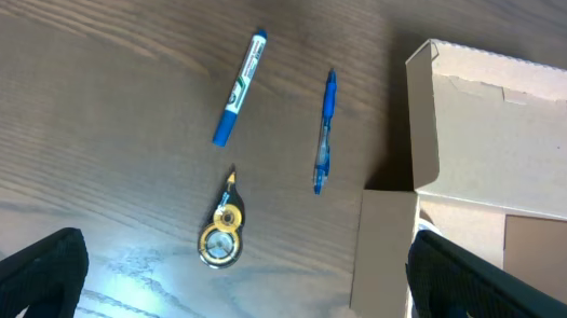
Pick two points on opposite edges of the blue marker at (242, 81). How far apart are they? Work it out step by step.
Physical size ~ 14.0 cm
Opposite edges: (218, 144), (263, 30)
Size in the image = sqrt((263 - 218)**2 + (144 - 30)**2) = 123 px
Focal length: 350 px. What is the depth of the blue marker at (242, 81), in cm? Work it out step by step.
Depth = focal length * physical size / size in the image = 350 * 14.0 / 123 = 39.8 cm
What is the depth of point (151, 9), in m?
0.396
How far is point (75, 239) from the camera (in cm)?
9.1
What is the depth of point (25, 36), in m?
0.372
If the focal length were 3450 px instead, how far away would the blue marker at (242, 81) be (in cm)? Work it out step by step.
Depth = focal length * physical size / size in the image = 3450 * 14.0 / 123 = 392.7 cm
